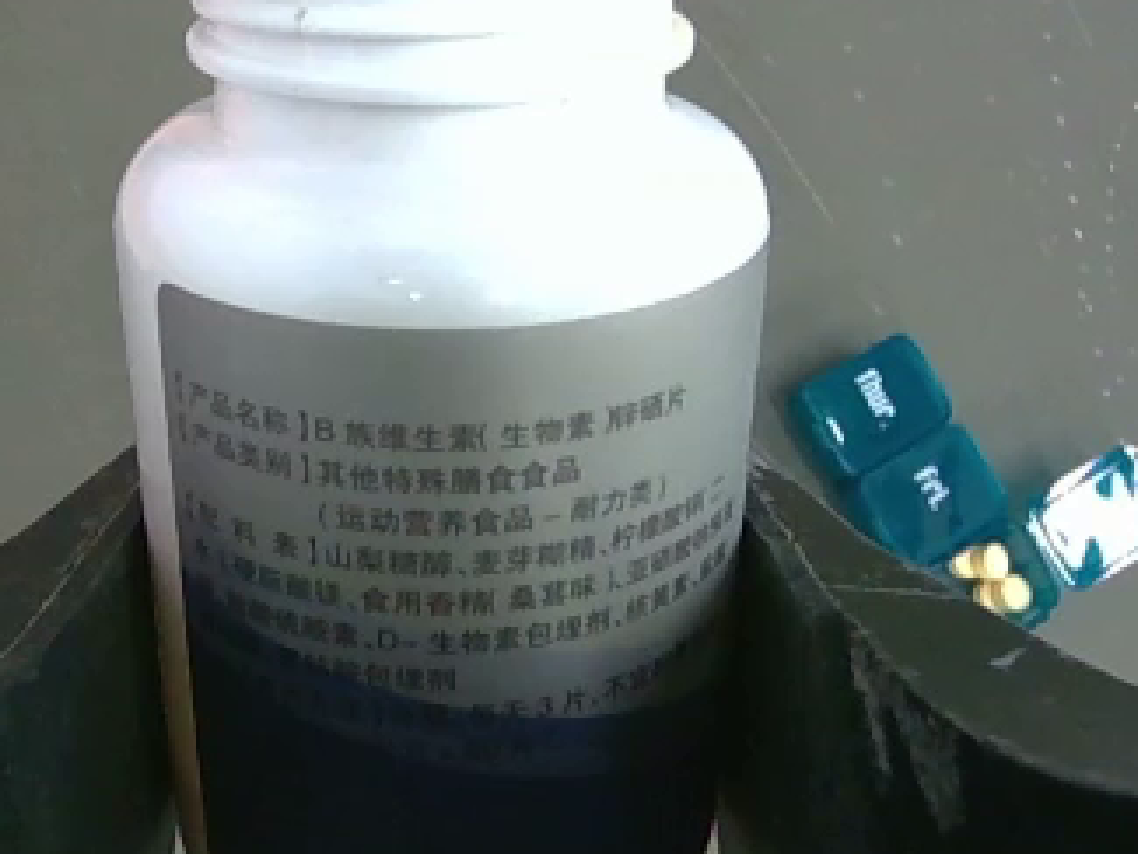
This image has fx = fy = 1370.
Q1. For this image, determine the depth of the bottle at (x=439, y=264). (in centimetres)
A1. 9.2 cm.

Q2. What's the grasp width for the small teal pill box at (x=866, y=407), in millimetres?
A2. 29 mm.

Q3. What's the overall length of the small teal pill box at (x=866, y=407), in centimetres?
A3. 4.3 cm.

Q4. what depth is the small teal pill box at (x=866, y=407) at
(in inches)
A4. 14.9 in.

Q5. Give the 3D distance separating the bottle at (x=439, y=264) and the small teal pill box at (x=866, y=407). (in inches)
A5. 12.3 in.

